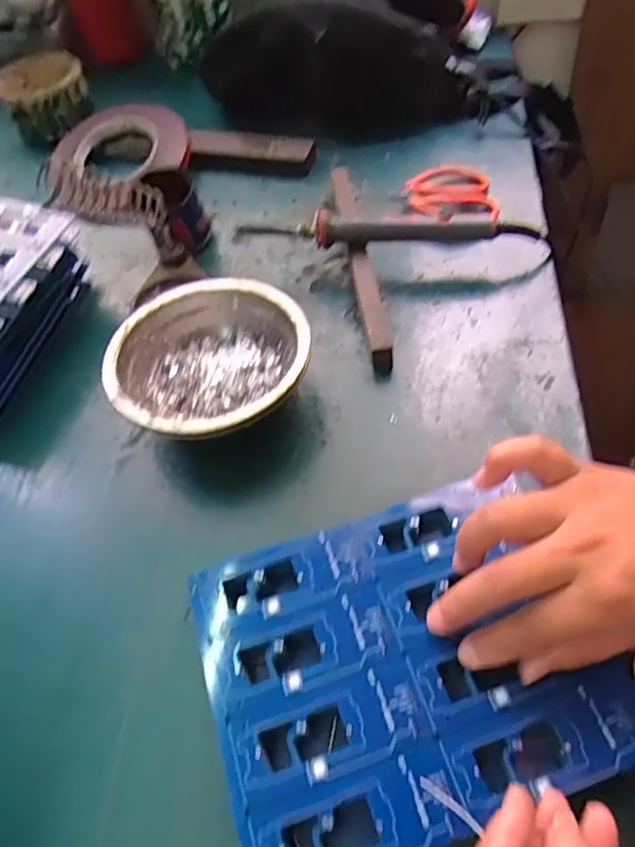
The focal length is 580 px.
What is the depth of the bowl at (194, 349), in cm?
39.3
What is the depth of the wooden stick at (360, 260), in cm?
46.0
